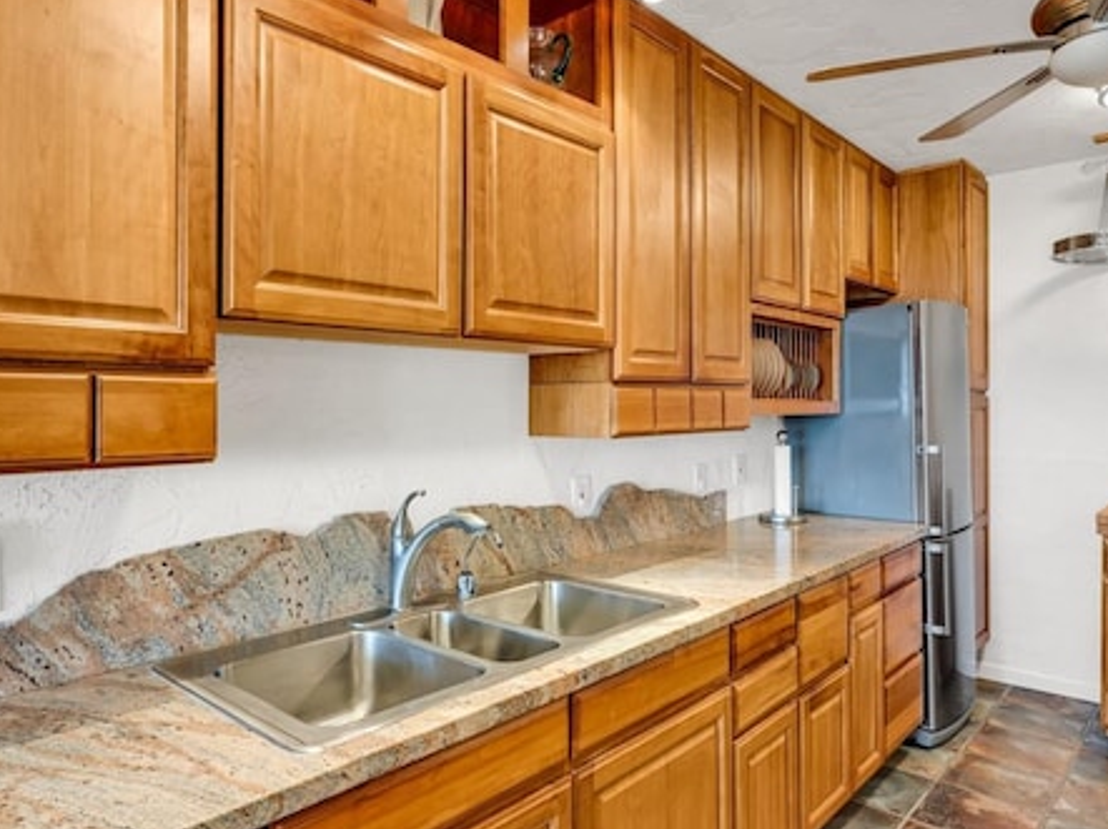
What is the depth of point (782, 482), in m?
3.121
